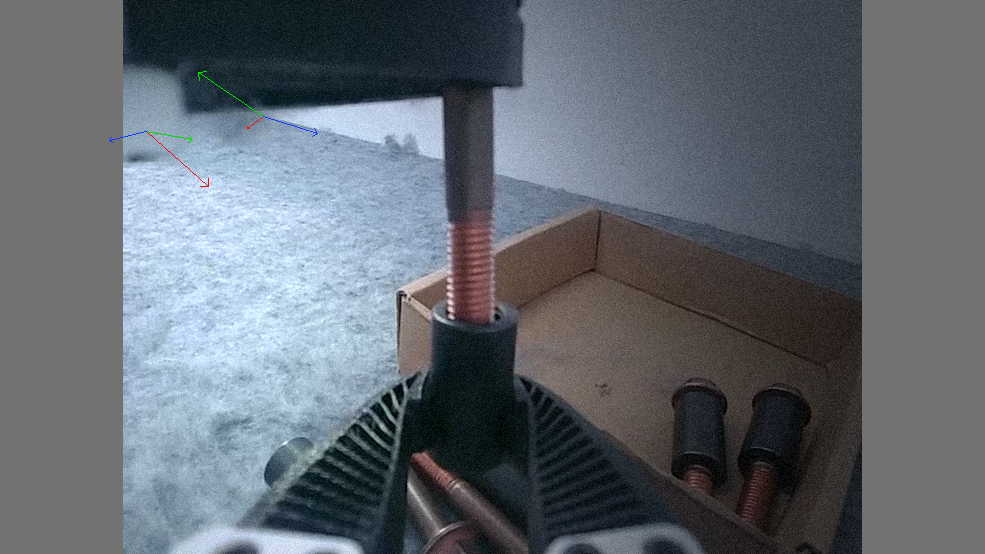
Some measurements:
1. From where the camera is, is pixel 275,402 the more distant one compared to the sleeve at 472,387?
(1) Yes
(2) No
(1) Yes
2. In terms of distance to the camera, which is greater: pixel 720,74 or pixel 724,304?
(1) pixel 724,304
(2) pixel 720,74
(2) pixel 720,74
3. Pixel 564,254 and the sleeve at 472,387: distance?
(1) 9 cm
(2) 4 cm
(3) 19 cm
(3) 19 cm
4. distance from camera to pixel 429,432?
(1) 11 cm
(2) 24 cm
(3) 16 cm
(1) 11 cm
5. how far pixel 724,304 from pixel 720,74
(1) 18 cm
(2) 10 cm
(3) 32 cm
(1) 18 cm
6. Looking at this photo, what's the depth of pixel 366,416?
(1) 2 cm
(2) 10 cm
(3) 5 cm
(2) 10 cm
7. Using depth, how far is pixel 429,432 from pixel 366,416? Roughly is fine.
2 cm
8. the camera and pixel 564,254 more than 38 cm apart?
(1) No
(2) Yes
(1) No
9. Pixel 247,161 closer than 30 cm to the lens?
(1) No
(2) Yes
(1) No
